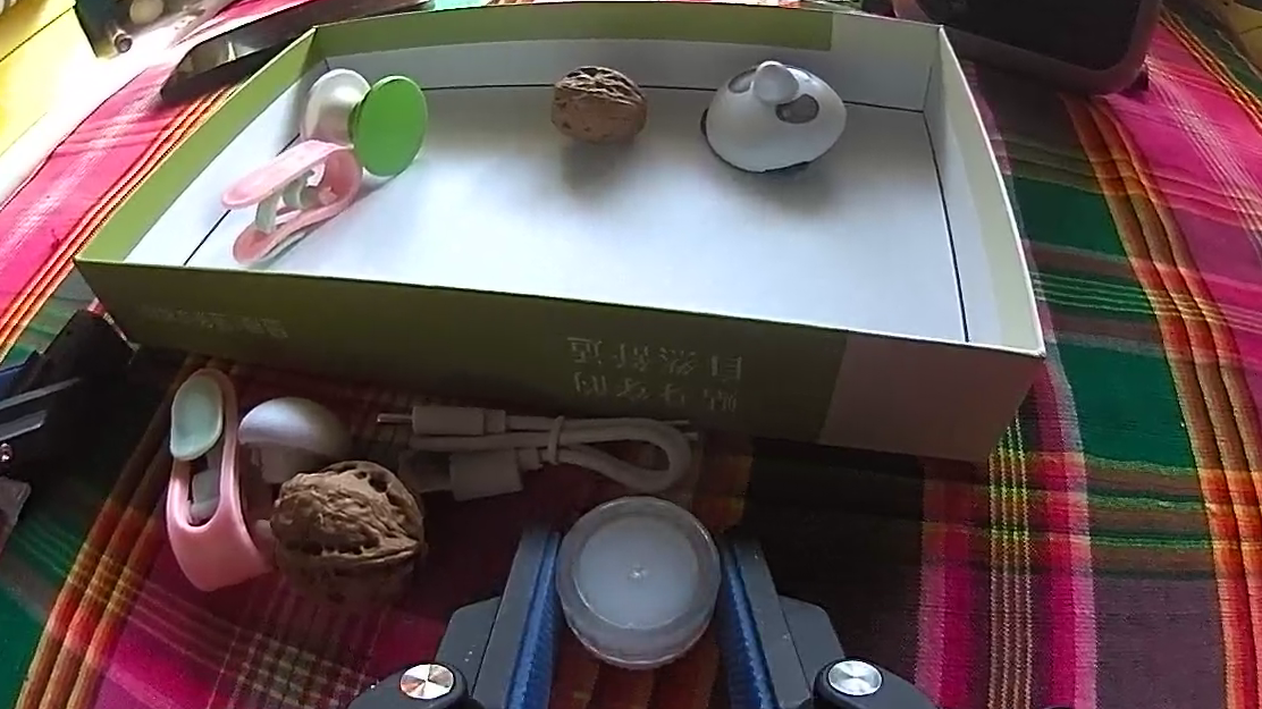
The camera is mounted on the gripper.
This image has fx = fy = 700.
Q1. If the camera panned right, would the plaid cloth at pixel (1193, 545)'s distance from the centre of the view grow?
(A) yes
(B) no
A1. B

Q2. Trimming one side off the image so that the part of the plaid cloth at pixel (1193, 545) is cut out, which side goes, the left or right?
(A) left
(B) right
A2. B

Q3. A robot ignoring depth compares the image sizes of the walnut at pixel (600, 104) and the black phone. Would it underestimate or overestimate the true size of the walnut relative to the black phone?
(A) overestimate
(B) underestimate
A3. A

Q4. Which way, left or right in the camera's view, would the black phone move if kicked on the side turned away from the walnut?
(A) left
(B) right
A4. B

Q5. Would the black phone mostly fit inside a crop of the image's left half?
(A) no
(B) yes
A5. B

